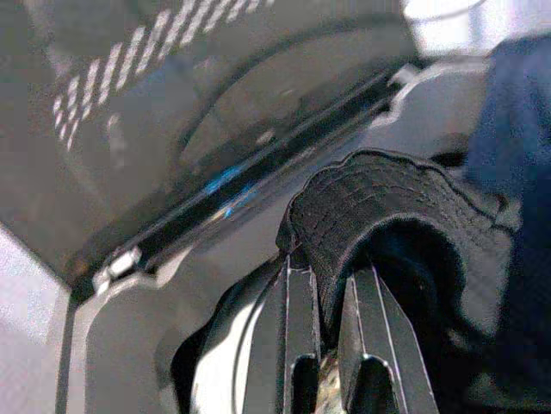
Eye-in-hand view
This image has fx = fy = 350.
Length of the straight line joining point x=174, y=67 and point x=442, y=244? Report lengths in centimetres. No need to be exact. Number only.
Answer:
26
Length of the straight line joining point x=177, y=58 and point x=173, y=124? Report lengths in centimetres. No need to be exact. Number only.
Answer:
5
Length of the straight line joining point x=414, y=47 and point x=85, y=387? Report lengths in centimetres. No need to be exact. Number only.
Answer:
41
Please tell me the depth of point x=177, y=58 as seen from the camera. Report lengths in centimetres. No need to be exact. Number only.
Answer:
28
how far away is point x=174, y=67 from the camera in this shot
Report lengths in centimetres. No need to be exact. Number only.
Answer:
29
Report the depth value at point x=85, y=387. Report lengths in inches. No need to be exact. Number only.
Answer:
9
